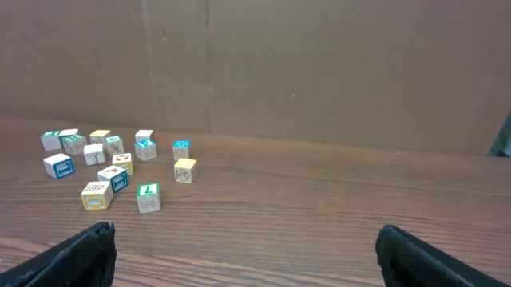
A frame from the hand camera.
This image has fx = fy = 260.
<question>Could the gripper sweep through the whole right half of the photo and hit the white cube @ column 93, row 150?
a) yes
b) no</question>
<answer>b) no</answer>
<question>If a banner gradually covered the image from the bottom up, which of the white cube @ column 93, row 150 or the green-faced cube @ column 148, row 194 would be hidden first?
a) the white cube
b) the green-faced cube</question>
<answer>b) the green-faced cube</answer>
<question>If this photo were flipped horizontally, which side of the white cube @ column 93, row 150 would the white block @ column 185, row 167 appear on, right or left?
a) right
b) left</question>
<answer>b) left</answer>
